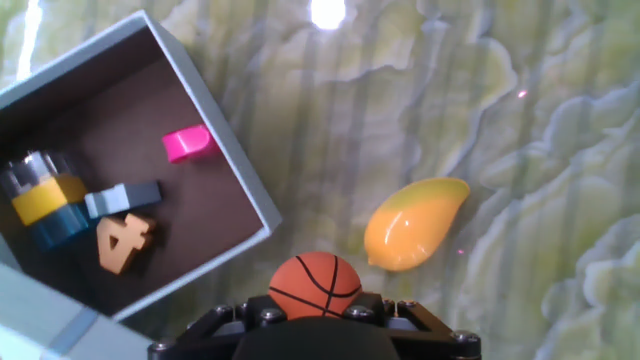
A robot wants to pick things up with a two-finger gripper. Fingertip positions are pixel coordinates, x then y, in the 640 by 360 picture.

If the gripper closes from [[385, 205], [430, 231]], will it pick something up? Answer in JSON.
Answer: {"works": false, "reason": "too_narrow"}

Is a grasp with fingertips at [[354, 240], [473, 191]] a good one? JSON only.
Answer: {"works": true}

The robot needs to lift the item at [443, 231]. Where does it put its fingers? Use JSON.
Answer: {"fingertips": [[369, 190], [448, 244]]}

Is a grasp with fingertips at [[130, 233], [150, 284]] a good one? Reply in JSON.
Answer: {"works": false, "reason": "misses"}

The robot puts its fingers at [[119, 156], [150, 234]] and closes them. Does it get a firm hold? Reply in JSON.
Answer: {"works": true}

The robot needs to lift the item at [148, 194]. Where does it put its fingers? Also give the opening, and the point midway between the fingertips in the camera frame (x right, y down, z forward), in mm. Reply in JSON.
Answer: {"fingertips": [[134, 153], [150, 233]], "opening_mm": 57, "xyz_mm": [-126, 13, 316]}

